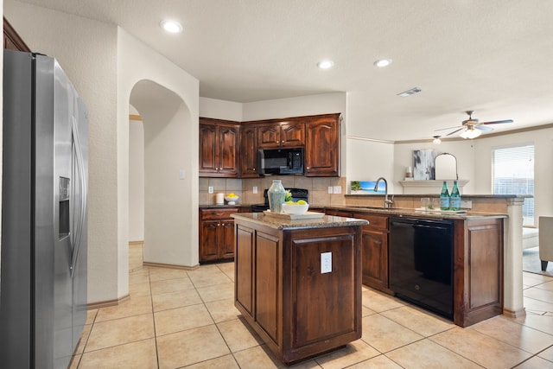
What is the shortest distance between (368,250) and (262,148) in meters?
2.42

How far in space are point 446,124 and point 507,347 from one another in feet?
20.0

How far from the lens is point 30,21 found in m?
2.50

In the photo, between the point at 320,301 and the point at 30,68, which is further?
the point at 320,301

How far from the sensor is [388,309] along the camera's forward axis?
8.71 ft

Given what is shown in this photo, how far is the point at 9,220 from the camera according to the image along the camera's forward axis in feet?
4.11

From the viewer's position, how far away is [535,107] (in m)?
5.32

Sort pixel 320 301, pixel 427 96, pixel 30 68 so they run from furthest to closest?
1. pixel 427 96
2. pixel 320 301
3. pixel 30 68

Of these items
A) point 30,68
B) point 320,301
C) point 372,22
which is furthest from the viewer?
point 372,22

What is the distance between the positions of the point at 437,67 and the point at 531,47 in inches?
35.5

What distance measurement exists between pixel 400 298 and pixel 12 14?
4.44 metres

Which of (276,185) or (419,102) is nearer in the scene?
(276,185)

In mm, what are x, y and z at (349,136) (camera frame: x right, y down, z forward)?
(2066, -1369, 8039)

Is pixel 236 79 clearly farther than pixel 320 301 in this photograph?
Yes

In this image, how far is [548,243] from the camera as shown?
3.92 m

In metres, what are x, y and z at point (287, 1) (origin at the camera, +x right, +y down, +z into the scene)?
(0.09, -1.54, 2.39)

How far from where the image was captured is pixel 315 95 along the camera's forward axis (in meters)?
4.65

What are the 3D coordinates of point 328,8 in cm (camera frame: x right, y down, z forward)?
(45, -153, 246)

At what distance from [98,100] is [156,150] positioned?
4.94ft

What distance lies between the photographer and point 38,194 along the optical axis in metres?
1.29

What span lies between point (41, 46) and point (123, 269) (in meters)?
2.17

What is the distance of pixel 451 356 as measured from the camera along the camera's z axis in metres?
1.90

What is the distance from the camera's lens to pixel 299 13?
2.55 meters
